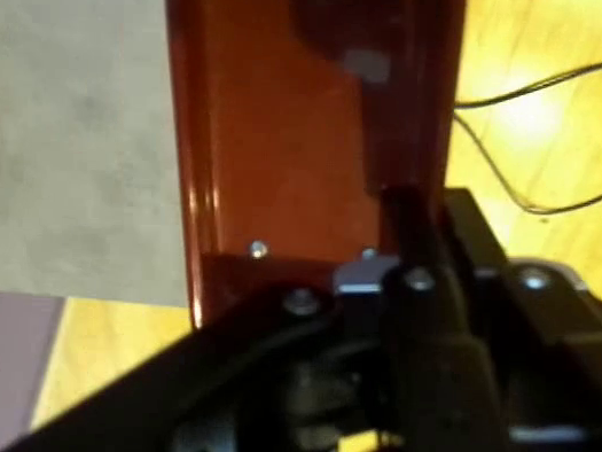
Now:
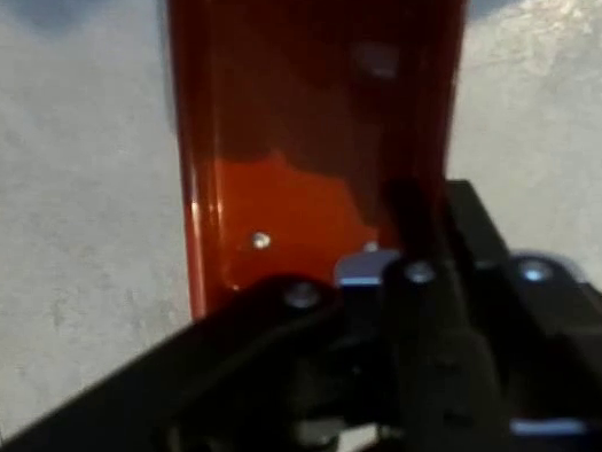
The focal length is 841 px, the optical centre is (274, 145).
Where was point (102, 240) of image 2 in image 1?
[64, 77]
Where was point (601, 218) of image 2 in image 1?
hidden
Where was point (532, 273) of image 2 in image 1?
on the gripper
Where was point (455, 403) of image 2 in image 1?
on the gripper
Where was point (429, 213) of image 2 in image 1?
on the gripper
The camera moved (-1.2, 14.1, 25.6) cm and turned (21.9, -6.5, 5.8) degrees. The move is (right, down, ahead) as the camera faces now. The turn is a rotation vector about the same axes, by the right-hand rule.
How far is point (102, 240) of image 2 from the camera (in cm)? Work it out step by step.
Same point in image 1: (64, 77)
Lens distortion: small
Corrected for the turn = (64, 77) rotated by (-21.9, 6.5, -5.8) degrees = (167, 422)
Shift in y = 422 - 240 = 182 px
Pixels from centre = 422 - 145 = 277 px
Depth = (focal length * move down - pixels from centre * move ahead) / shift = (841 * 14.1 - 277 * 25.6) / 182 = (11858.1 - 7091.2) / 182 = 4766.9 / 182 = 26.2 cm
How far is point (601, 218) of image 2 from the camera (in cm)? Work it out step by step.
Same point in image 1: hidden, so can't triangulate
Depth ~ 24.3 cm
